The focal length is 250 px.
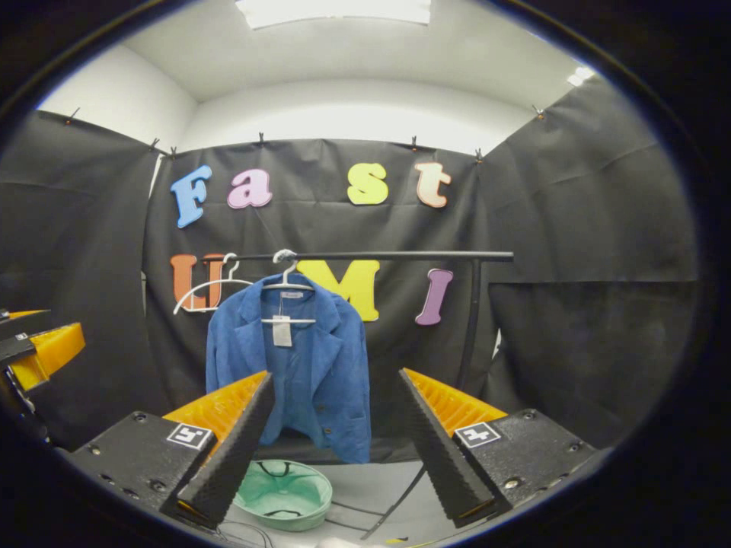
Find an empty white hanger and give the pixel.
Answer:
(207, 293)

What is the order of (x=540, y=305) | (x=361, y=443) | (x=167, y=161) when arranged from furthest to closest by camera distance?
1. (x=167, y=161)
2. (x=540, y=305)
3. (x=361, y=443)

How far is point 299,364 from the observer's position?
621 millimetres

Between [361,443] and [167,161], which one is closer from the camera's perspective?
[361,443]

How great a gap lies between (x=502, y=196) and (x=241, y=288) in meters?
1.34

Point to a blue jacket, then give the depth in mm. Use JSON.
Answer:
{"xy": [312, 374], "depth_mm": 591}

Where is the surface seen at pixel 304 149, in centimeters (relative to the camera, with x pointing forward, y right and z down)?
(108.9, -28.9, -73.4)

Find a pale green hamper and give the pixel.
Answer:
(283, 493)

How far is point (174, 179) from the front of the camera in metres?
0.96

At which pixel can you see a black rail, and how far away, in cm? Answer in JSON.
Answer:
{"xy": [392, 256], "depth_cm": 47.6}

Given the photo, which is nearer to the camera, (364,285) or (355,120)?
(364,285)

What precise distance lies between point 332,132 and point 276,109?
2.456ft

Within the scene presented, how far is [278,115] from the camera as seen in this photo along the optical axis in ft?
4.53

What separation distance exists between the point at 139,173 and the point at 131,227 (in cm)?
35.7

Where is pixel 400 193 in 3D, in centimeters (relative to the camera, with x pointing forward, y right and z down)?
(116.6, 18.6, -45.5)

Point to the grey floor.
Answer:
(377, 487)

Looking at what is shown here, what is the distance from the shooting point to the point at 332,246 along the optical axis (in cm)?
107.8

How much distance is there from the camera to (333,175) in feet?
3.66

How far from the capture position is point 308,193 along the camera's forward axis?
1.09 metres

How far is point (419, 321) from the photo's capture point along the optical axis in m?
1.14

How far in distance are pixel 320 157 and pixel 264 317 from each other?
0.95 m

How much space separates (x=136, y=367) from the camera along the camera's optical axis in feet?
2.25
